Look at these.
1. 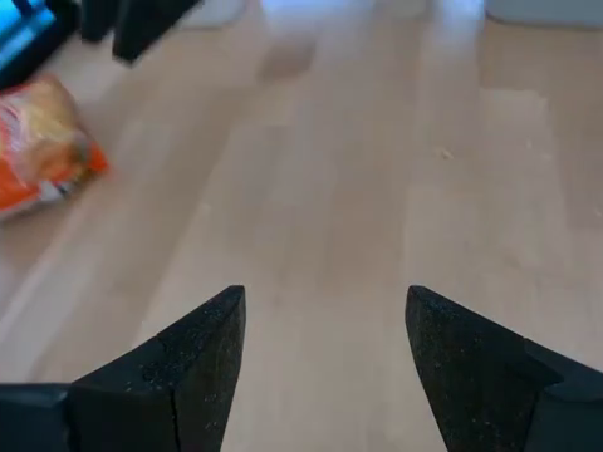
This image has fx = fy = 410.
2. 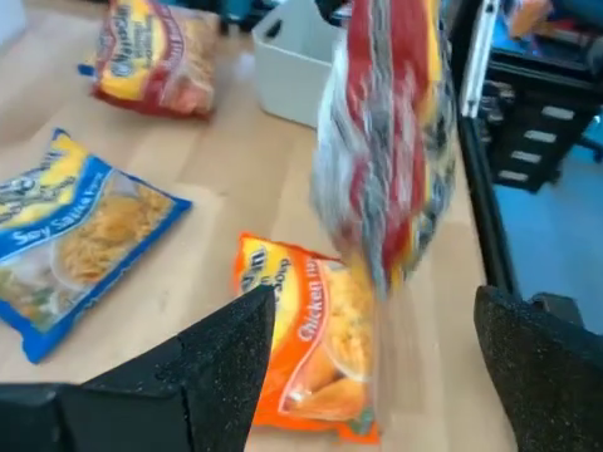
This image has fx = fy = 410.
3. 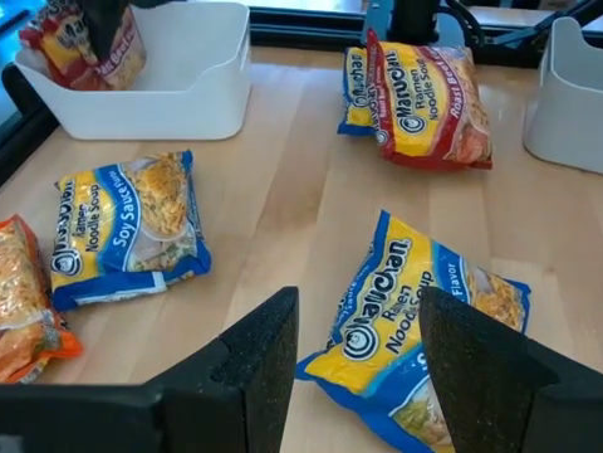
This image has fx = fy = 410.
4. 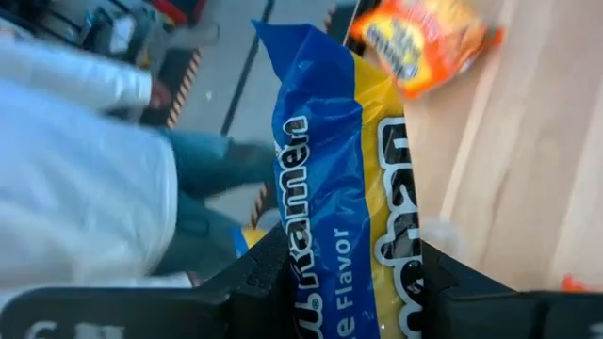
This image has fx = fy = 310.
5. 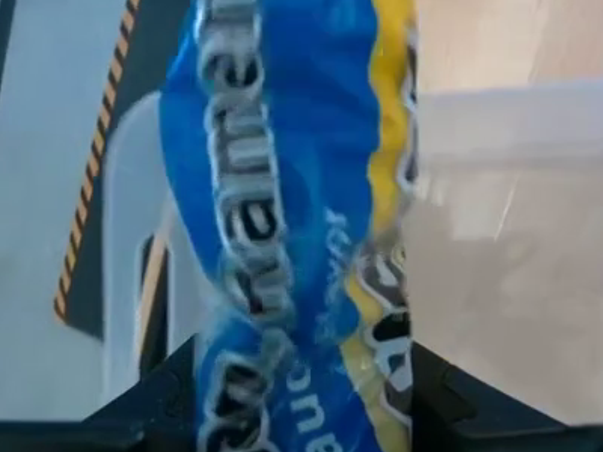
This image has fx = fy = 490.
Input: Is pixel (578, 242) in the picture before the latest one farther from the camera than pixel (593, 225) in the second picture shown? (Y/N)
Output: N
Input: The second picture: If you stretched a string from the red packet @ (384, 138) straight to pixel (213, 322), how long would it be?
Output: 3.4 inches
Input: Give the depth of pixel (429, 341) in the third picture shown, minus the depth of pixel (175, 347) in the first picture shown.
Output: 1.0 inches
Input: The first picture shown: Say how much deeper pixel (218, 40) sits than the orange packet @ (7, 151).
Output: 5.0 inches
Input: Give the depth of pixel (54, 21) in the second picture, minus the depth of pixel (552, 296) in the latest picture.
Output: 14.1 inches
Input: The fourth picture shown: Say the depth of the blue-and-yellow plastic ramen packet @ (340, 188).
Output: 2.7 inches
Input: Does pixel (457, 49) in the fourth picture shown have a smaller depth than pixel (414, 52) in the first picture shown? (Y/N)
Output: Y
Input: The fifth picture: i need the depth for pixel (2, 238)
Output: 46.9 inches
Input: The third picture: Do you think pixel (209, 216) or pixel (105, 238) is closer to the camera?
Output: pixel (105, 238)
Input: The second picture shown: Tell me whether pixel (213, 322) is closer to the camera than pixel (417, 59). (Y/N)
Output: Y
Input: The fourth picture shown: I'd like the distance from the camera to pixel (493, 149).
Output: 11.6 inches
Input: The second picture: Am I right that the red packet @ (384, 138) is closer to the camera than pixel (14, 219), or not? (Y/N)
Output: Y
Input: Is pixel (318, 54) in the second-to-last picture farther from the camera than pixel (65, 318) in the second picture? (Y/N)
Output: N
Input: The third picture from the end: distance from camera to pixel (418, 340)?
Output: 8.9 inches
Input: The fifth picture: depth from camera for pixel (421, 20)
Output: 7.8 inches
